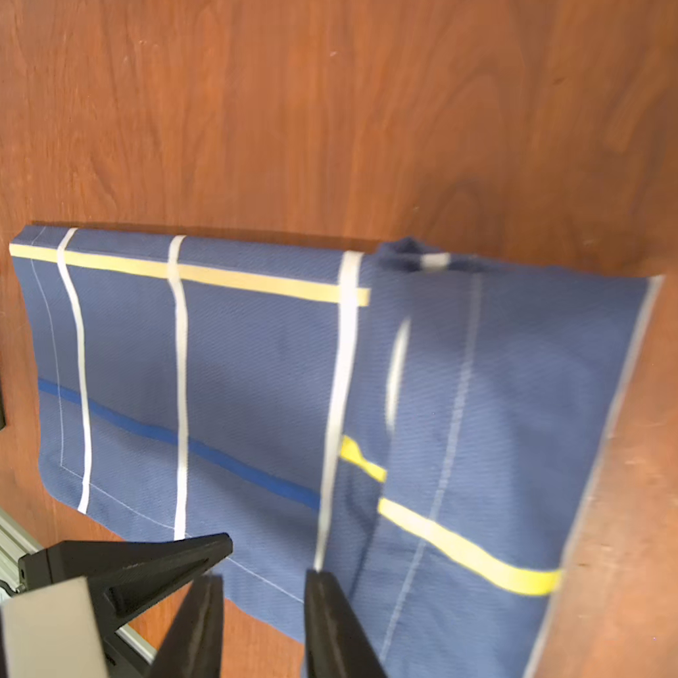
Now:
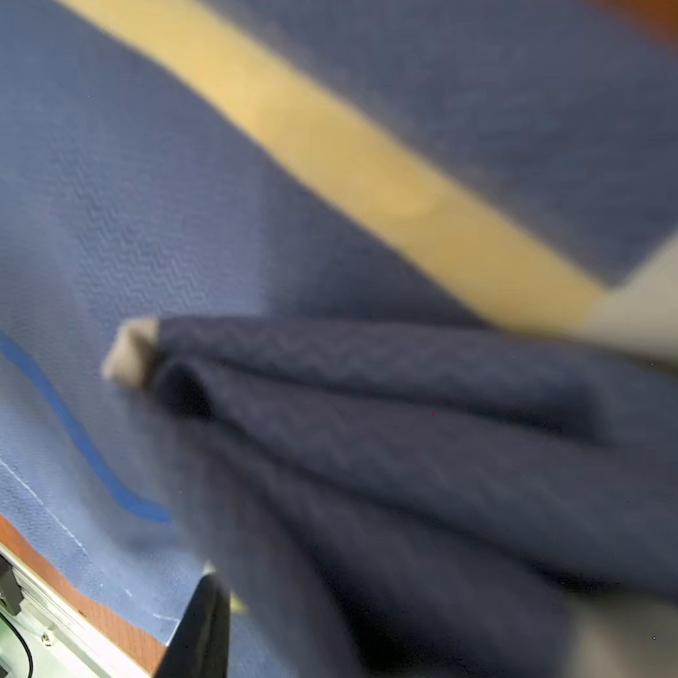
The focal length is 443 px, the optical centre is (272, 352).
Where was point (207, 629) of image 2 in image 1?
on the gripper
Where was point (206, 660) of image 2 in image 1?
on the gripper
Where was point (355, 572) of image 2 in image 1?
moved
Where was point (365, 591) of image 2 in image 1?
moved
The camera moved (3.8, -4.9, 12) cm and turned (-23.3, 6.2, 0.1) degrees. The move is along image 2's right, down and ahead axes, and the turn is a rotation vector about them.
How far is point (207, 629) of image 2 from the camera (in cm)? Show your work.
Match in image 1: it moves with the camera, so can't triangulate
Depth ≈ 7.8 cm
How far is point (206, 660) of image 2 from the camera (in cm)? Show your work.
Match in image 1: it moves with the camera, so can't triangulate
Depth ≈ 7.3 cm
